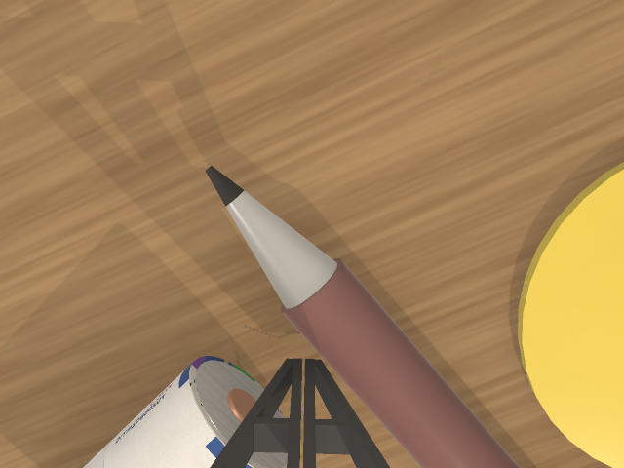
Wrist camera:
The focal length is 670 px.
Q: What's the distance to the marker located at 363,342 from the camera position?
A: 14.7 cm.
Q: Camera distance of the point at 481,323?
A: 16.4 cm.
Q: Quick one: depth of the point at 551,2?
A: 14.4 cm.
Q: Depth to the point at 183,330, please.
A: 16.7 cm.
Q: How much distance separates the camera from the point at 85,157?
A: 15.6 cm.
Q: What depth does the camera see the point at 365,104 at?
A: 15.1 cm.
